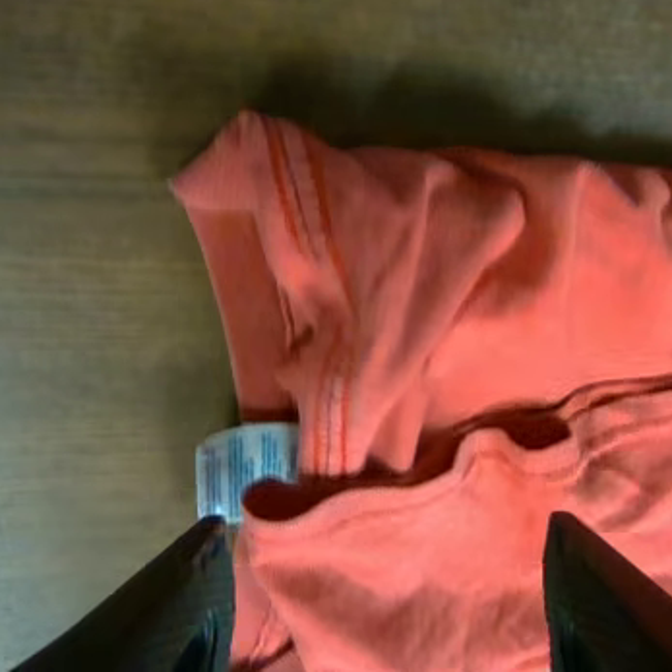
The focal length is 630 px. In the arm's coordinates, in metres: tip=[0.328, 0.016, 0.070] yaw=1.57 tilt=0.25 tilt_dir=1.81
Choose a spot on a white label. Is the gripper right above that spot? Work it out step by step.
White label: at (221, 471)
Where the gripper would land: (333, 383)
Gap right in the image ≈ -0.028 m
Gap up in the image ≈ -0.030 m
Image right, in the arm's axes = (cos(yaw), sin(yaw)) = (cos(1.57), sin(1.57)) = (0.001, 1.000)
Image up, in the arm's axes = (-sin(yaw), cos(yaw)) = (-1.000, 0.001)
Move = gap right × image right + gap up × image up = -0.028 × (0.001, 1.000) + (-0.030) × (-1.000, 0.001) = (0.030, -0.028) m
New position = tip + move = (0.328, 0.016) + (0.030, -0.028) = (0.358, -0.012) m
Distance to move = √(0.030² + (-0.028)²) = 0.041 m
Lined up (within 0.02 m)? 0.041 ≥ 0.02, so no
